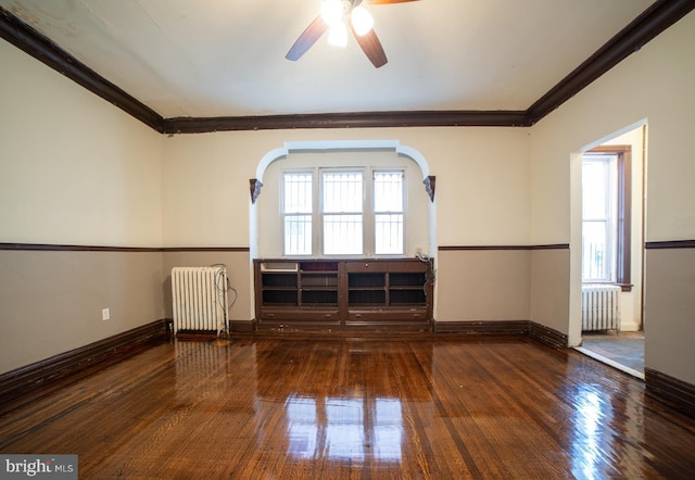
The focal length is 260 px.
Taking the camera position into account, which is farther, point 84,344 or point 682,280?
point 84,344

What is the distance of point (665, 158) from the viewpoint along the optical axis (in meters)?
1.96

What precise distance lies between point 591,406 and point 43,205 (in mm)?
4601

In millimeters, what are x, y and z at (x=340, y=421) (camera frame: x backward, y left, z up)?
(-1705, 46, -1176)

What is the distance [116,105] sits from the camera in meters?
2.97

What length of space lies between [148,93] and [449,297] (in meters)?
4.35

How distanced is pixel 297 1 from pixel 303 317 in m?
3.21

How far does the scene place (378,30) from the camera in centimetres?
211

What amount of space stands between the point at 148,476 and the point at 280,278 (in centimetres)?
261

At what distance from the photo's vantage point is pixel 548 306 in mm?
3139

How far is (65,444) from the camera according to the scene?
59.6 inches

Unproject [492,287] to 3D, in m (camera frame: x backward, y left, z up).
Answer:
(-3.45, -1.90, -0.62)

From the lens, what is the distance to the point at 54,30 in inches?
83.6

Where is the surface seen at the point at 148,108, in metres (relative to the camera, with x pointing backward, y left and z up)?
(-3.29, 2.49, 1.65)

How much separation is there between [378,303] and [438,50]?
2.93 meters

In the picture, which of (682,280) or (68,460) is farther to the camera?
(682,280)

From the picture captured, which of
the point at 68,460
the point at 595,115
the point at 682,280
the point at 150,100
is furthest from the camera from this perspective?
the point at 150,100

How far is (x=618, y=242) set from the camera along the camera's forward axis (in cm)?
356

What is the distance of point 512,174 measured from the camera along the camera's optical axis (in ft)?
11.4

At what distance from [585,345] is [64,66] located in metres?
5.98

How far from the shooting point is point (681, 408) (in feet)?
5.90

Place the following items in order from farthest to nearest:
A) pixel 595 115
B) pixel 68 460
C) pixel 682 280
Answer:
1. pixel 595 115
2. pixel 682 280
3. pixel 68 460
